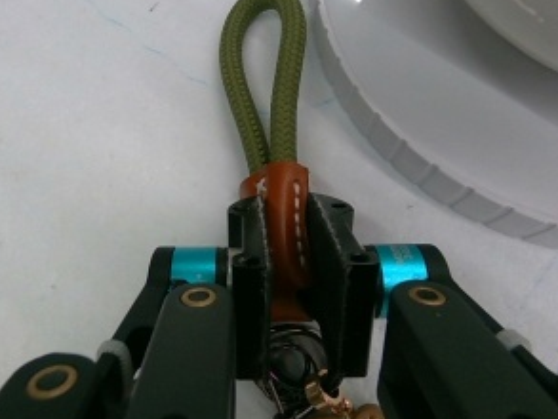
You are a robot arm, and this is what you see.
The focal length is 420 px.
Query: Need depth of the point at <40, 141> from the camera. No need to be exact. Spell it out.
Result: five inches
Query: How far does the camera sit from the point at <162, 282>? No need to be exact. Spell it out.
Result: three inches
Query: Of the point at <263, 368> and the point at <431, 187>, which has the smaller depth?
Result: the point at <263, 368>
Query: Is the point at <216, 79> less than 12 inches out from the lens? Yes or no?
Result: yes
